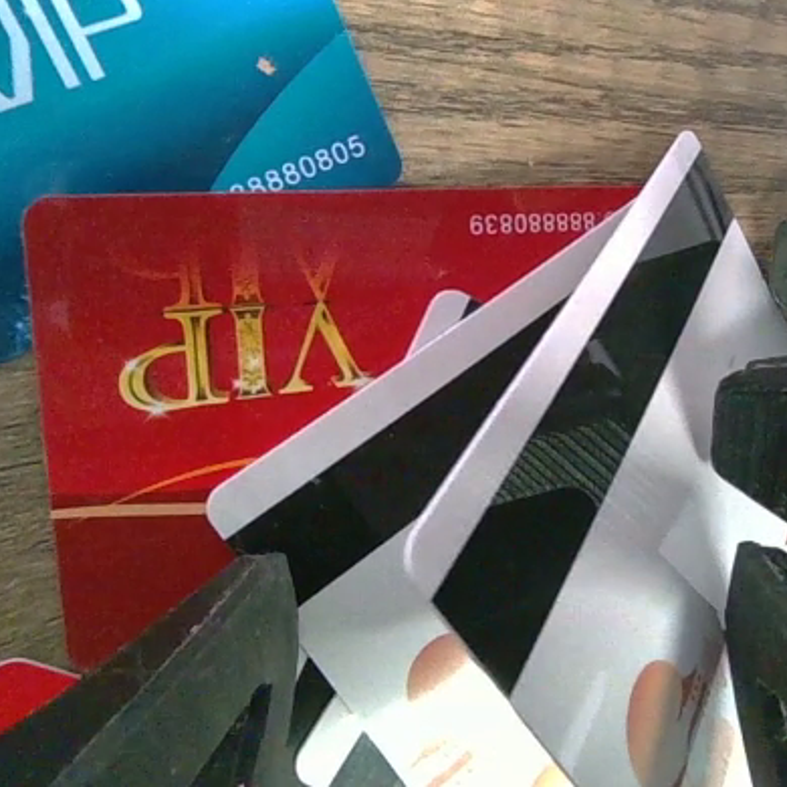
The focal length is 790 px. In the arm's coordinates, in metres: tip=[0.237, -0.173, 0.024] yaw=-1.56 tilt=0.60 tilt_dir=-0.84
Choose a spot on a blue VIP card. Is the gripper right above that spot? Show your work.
Blue VIP card: at (79, 61)
Spot straight below the gripper: (513, 597)
Offset right in the picture ≈ -0.044 m
Offset up in the picture ≈ 0.063 m
Picture right, in the arm's axes = (cos(yaw), sin(yaw)) = (cos(-1.56), sin(-1.56)) = (0.011, -1.000)
Picture up, in the arm's axes = (-sin(yaw), cos(yaw)) = (1.000, 0.011)
Move = offset right · picture right + offset up · picture up = -0.044 · (0.011, -1.000) + 0.063 · (1.000, 0.011) = (0.063, 0.045) m
New position = tip + move = (0.237, -0.173) + (0.063, 0.045) = (0.300, -0.128) m
Distance to move = √(0.063² + 0.045²) = 0.077 m
Lined up (within 0.02 m)? 0.077 ≥ 0.02, so no
